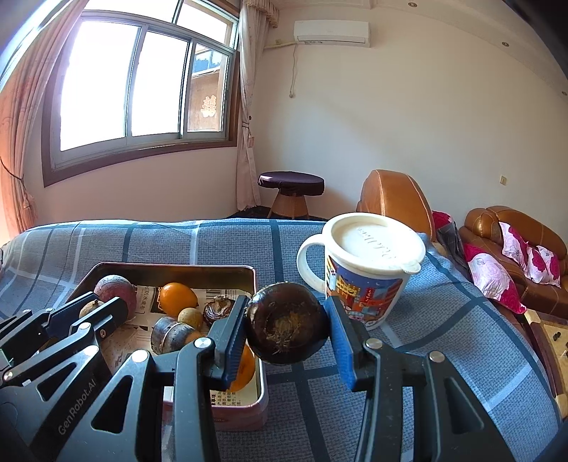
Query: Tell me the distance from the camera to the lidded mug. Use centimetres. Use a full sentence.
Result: The lidded mug has a depth from the camera of 15.9 cm.
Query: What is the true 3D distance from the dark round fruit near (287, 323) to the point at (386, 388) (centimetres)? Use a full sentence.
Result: The 3D distance between the dark round fruit near (287, 323) and the point at (386, 388) comes to 5.5 cm.
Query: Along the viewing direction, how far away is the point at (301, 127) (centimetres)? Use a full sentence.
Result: From where the picture was taken, the point at (301, 127) is about 208.9 cm away.
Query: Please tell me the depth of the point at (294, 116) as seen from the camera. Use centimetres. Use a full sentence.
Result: In this image, the depth of the point at (294, 116) is roughly 205.9 cm.
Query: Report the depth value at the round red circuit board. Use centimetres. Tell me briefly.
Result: This photo doesn't show any round red circuit board.
